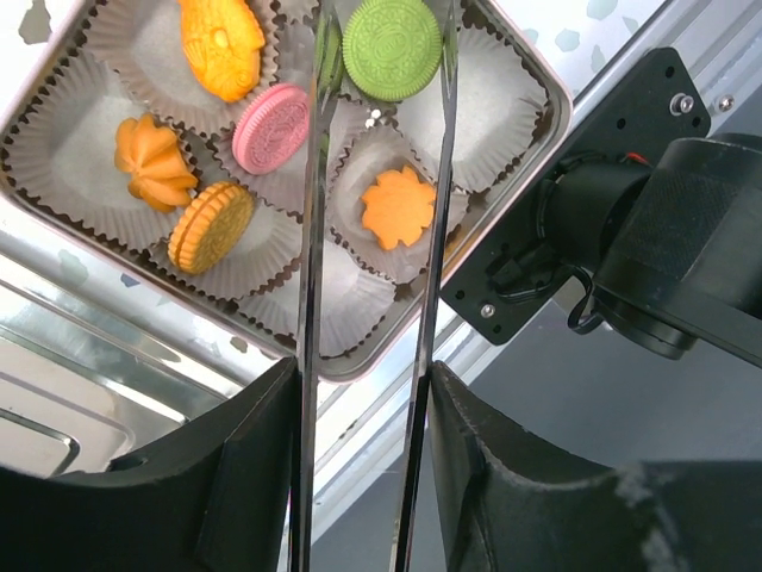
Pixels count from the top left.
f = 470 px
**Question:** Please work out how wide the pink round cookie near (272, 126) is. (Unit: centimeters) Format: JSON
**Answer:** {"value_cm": 4.2}

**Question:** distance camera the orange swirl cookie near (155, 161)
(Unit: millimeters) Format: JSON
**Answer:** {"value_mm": 195}

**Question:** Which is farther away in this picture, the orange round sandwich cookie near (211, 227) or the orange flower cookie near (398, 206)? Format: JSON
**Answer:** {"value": "orange flower cookie"}

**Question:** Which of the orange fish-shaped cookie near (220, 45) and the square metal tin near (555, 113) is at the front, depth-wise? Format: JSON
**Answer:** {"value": "orange fish-shaped cookie"}

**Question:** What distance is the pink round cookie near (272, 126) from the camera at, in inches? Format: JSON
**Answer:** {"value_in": 7.9}

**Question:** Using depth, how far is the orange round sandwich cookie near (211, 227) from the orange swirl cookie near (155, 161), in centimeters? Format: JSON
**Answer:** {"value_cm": 3.5}

